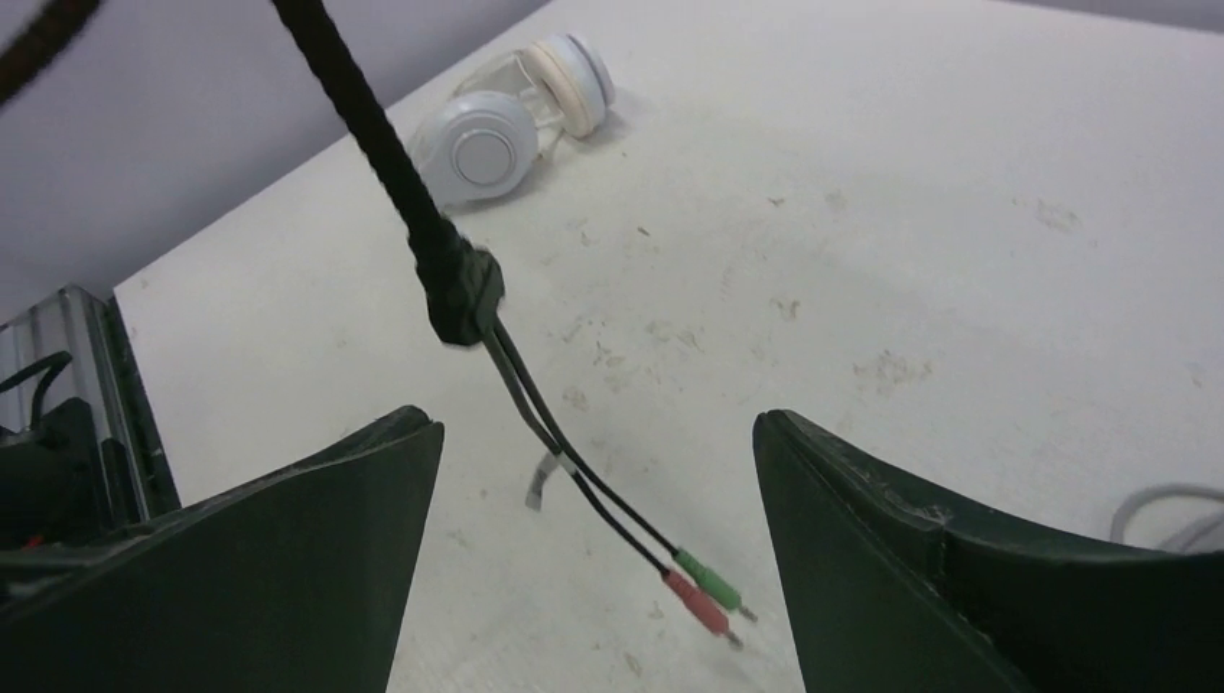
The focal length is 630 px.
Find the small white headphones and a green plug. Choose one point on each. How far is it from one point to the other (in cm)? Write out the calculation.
Small white headphones: pixel (541, 87), depth ≈ 52.0 cm
Green plug: pixel (707, 578), depth ≈ 28.4 cm
Offset across the image ≈ 33.5 cm
Depth offset = 52.0 - 28.4 = 23.6 cm
Total distance = √(offset across the image² + depth offset²) = √(33.5² + 23.6²) = 41.0 cm
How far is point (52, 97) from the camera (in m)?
0.534
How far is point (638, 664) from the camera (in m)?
0.269
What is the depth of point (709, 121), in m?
0.502
